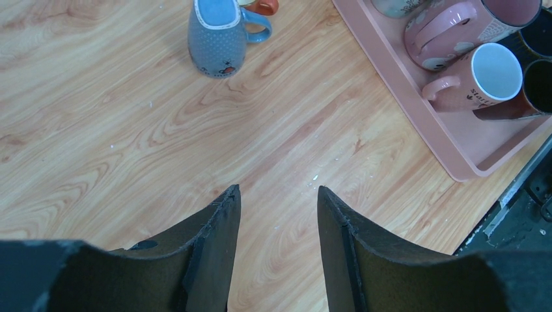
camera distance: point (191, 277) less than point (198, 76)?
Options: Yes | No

Yes

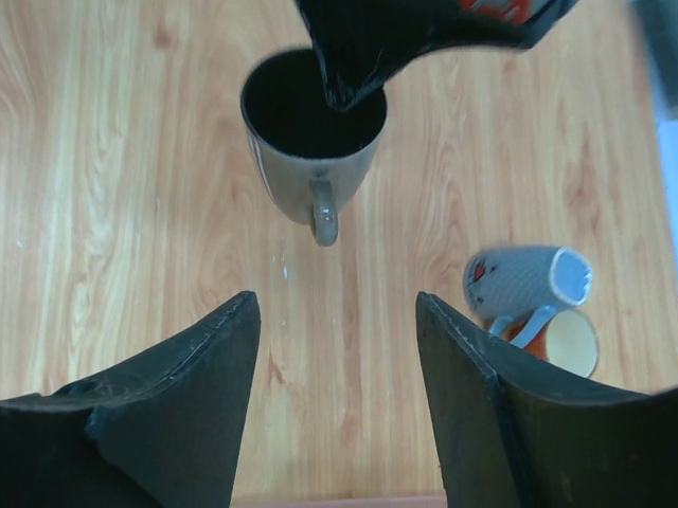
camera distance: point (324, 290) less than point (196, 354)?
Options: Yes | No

No

